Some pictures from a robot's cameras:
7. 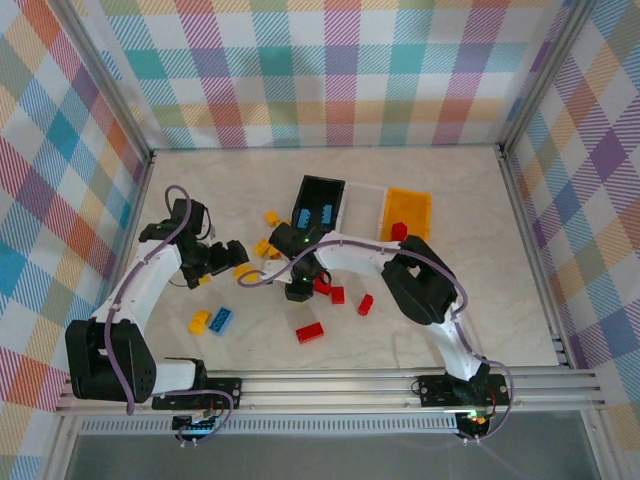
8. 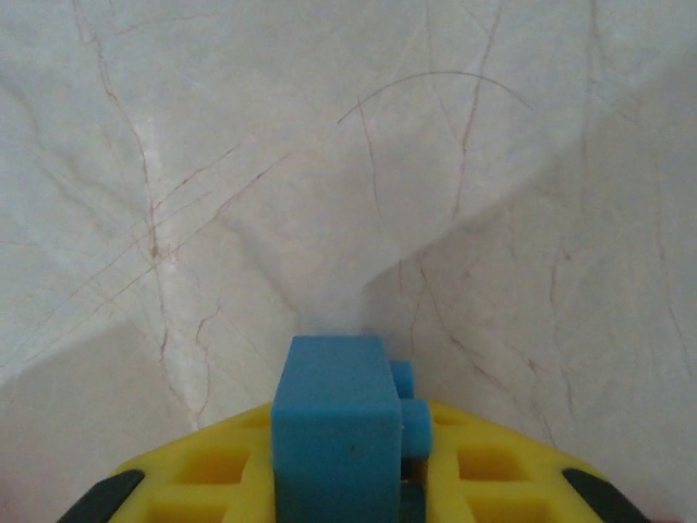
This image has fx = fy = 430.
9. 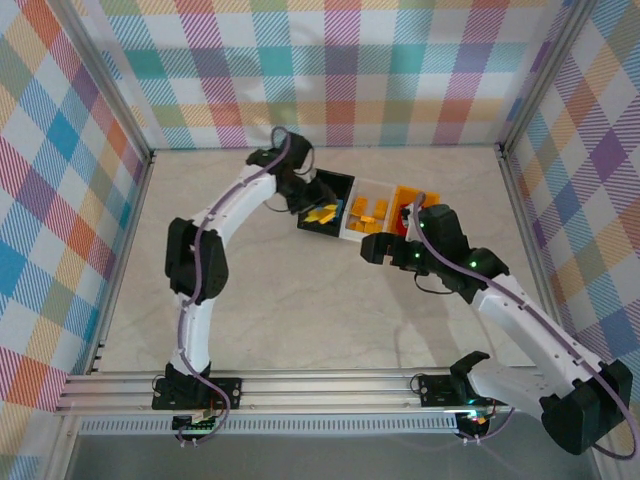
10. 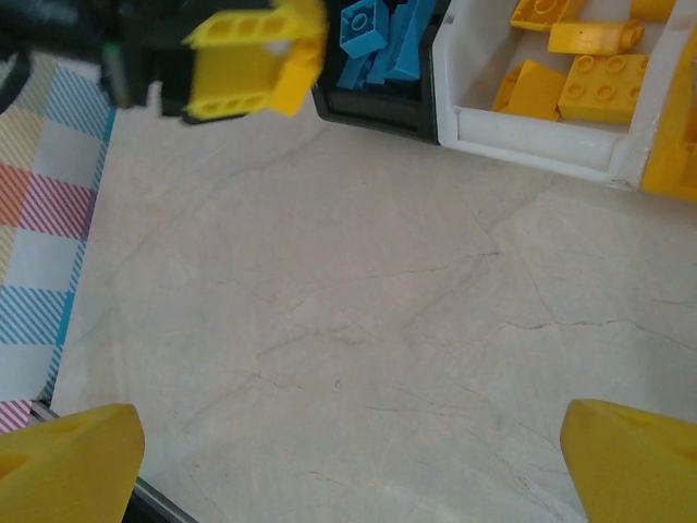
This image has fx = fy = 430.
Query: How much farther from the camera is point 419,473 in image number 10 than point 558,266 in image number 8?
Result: 0.197 m
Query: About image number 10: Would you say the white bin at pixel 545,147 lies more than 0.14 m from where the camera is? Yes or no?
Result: yes
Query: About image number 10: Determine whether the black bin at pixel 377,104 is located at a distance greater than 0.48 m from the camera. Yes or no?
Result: no
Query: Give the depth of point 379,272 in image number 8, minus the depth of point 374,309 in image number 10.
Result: -0.238 m
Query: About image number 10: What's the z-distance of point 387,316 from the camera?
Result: 0.325 m
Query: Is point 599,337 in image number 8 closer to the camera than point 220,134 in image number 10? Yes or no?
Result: yes
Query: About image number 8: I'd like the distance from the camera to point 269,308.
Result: 0.097 m
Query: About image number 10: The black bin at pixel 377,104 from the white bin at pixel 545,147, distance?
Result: 0.125 m
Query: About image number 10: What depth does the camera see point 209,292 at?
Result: 0.457 m
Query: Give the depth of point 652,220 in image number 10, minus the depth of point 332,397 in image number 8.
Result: 0.170 m
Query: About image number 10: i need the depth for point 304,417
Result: 0.354 m
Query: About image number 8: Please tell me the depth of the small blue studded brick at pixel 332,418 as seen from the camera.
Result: 0.063 m
